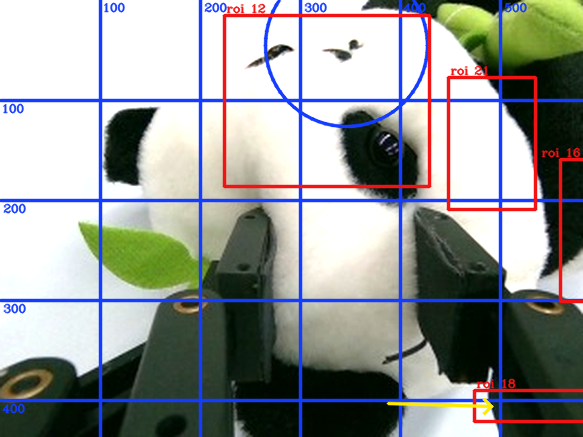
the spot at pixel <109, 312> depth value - 15 cm
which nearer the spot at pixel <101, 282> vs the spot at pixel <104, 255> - The spot at pixel <104, 255>
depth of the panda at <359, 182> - 11 cm
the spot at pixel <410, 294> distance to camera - 10 cm
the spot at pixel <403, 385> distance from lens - 12 cm
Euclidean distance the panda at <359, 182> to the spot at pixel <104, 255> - 8 cm
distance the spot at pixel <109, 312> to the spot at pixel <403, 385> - 11 cm
